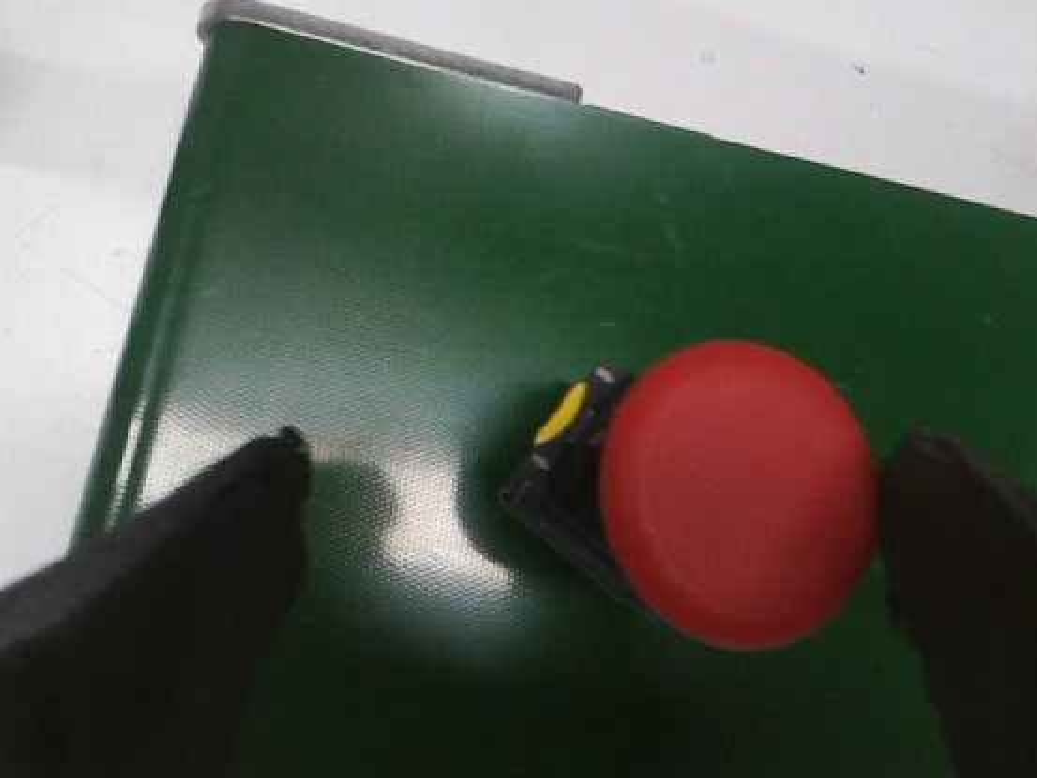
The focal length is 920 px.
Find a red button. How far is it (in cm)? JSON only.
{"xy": [739, 495], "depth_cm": 12.0}
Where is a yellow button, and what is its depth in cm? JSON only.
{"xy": [572, 402], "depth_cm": 15.6}
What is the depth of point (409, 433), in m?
0.18
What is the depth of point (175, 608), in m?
0.08
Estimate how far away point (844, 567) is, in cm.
12.1
